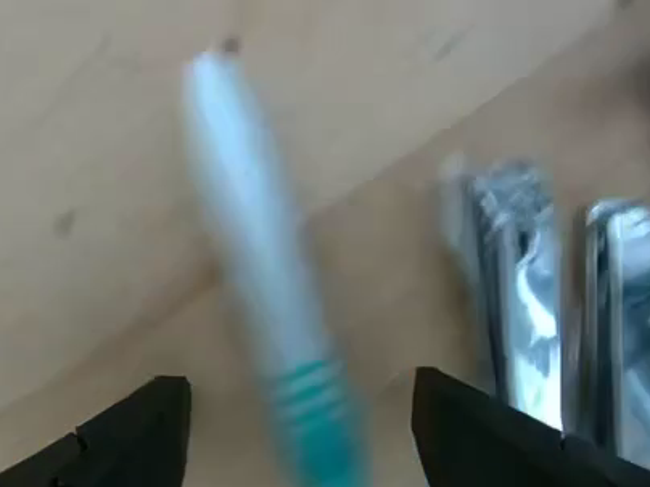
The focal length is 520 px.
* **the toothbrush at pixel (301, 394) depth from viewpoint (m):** 0.100
